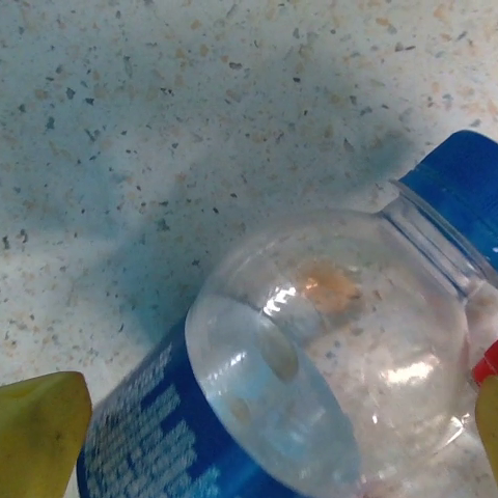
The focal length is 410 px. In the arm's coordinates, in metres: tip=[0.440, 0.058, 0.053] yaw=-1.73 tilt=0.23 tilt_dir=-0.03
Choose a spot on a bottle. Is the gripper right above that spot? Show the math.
Bottle: pixel (210, 414)
Spot straight below the gripper: (281, 396)
Error right in the picture ≈ -0.013 m
Error up in the picture ≈ 0.007 m (measured in the arm's xy plane; from this camera angle, the point appears below the landing spot)
Picture right, in the arm's axes = (cos(yaw), sin(yaw)) = (cos(-1.73), sin(-1.73)) = (-0.159, -0.987)
Picture up, in the arm's axes = (-sin(yaw), cos(yaw)) = (0.987, -0.159)
Move = error right * picture right + error up * picture up = -0.013 * (-0.159, -0.987) + 0.007 * (0.987, -0.159) = (0.009, 0.012) m
Target = tip + move = (0.440, 0.058) + (0.009, 0.012) = (0.449, 0.070) m
Distance to move = sqrt(0.009^2 + 0.012^2) = 0.015 m
Lined up (within 0.02 m)? 0.015 < 0.02, so yes
